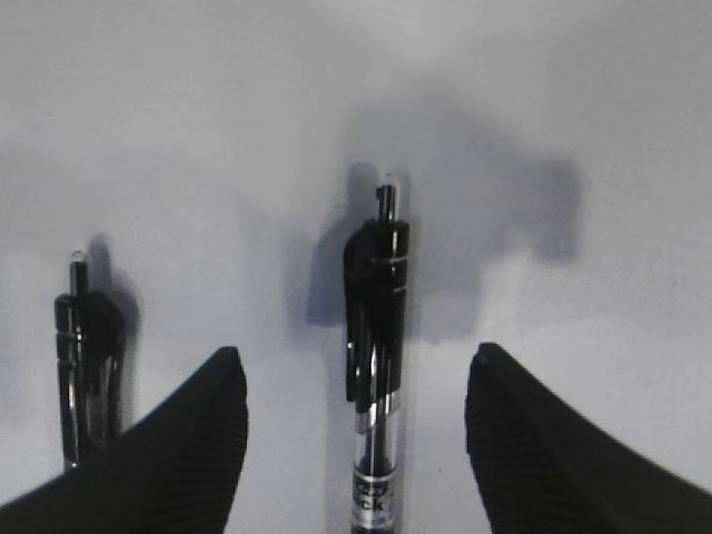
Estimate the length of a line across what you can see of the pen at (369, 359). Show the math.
Real span: about 1.4 cm
Endpoints: (348, 358), (401, 361)
Apparent span = sqrt((401 - 348)^2 + (361 - 358)^2) = 53 px
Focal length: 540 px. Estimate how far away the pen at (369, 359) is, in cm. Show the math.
Distance from the camera = focal length * real span / apparent span = 540 * 1.4 / 53 = 14.3 cm
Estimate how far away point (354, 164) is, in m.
0.14
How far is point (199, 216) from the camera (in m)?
0.14
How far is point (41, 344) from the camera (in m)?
0.15
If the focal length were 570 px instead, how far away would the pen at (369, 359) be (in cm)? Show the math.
Distance from the camera = focal length * real span / apparent span = 570 * 1.4 / 53 = 15.1 cm
